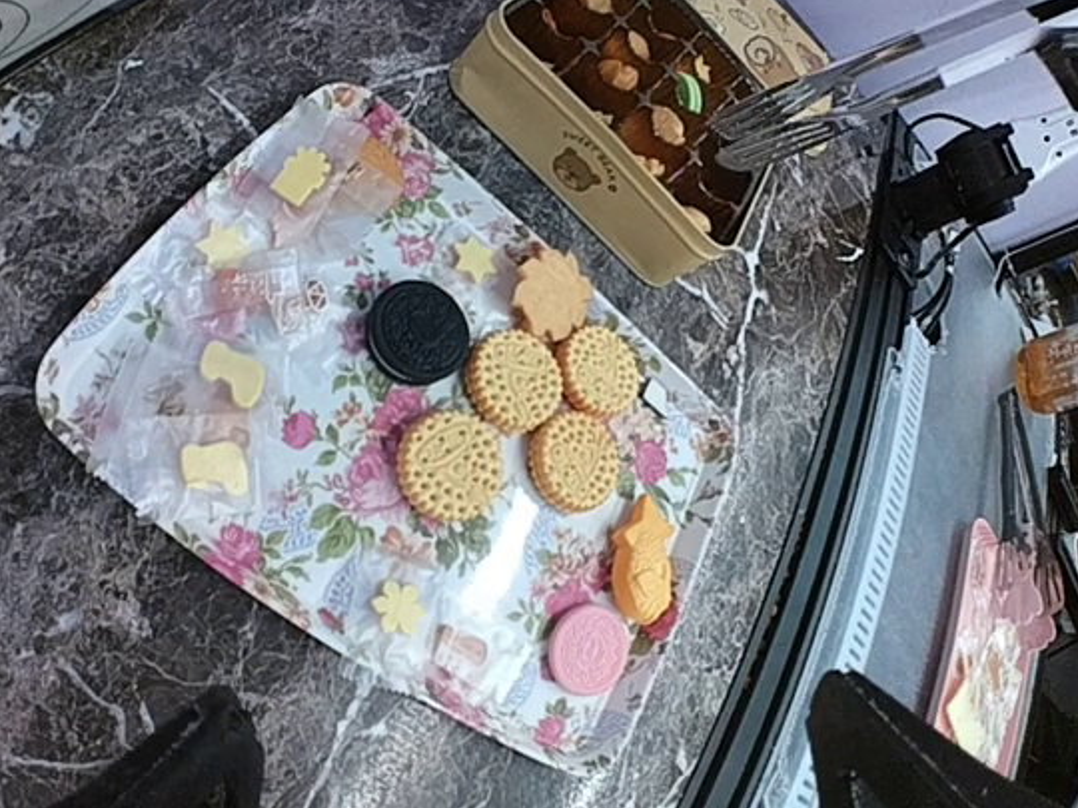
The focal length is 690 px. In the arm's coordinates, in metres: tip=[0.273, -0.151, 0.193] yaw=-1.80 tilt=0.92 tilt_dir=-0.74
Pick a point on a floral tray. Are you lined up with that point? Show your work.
Floral tray: at (328, 529)
Going straight down, the gripper lands at: (280, 646)
Offset right in the image: about 0.017 m
Offset up in the image: about 0.048 m
Image right, in the arm's axes = (cos(yaw), sin(yaw)) = (cos(-1.80), sin(-1.80)) = (-0.227, -0.974)
Image up, in the arm's axes = (-sin(yaw), cos(yaw)) = (0.974, -0.227)
Move = offset right * image right + offset up * image up = 0.017 * (-0.227, -0.974) + 0.048 * (0.974, -0.227) = (0.043, -0.027) m
New position = tip + move = (0.273, -0.151) + (0.043, -0.027) = (0.316, -0.178) m
Length of the move = sqrt(0.043^2 + (-0.027)^2) = 0.051 m
Lined up (within 0.02 m)? 0.051 >= 0.02, so no
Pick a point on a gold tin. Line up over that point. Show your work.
Gold tin: at (532, 76)
Going straight down, the gripper lands at: (280, 646)
Offset right in the image: about 0.084 m
Offset up in the image: about 0.268 m
Image right, in the arm's axes = (cos(yaw), sin(yaw)) = (cos(-1.80), sin(-1.80)) = (-0.227, -0.974)
Image up, in the arm's axes = (-sin(yaw), cos(yaw)) = (0.974, -0.227)
Move = offset right * image right + offset up * image up = 0.084 * (-0.227, -0.974) + 0.268 * (0.974, -0.227) = (0.242, -0.143) m
New position = tip + move = (0.273, -0.151) + (0.242, -0.143) = (0.515, -0.294) m
Length of the move = sqrt(0.242^2 + (-0.143)^2) = 0.281 m
Already lined up (within 0.02 m)? 0.281 >= 0.02, so no
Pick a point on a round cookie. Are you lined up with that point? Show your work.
Round cookie: at (448, 455)
Going straight down, the gripper lands at: (280, 646)
Offset right in the image: about 0.062 m
Offset up in the image: about 0.081 m
Image right, in the arm's axes = (cos(yaw), sin(yaw)) = (cos(-1.80), sin(-1.80)) = (-0.227, -0.974)
Image up, in the arm's axes = (-sin(yaw), cos(yaw)) = (0.974, -0.227)
Move = offset right * image right + offset up * image up = 0.062 * (-0.227, -0.974) + 0.081 * (0.974, -0.227) = (0.065, -0.079) m
New position = tip + move = (0.273, -0.151) + (0.065, -0.079) = (0.338, -0.230) m
Length of the move = sqrt(0.065^2 + (-0.079)^2) = 0.102 m
Lined up (within 0.02 m)? 0.102 >= 0.02, so no
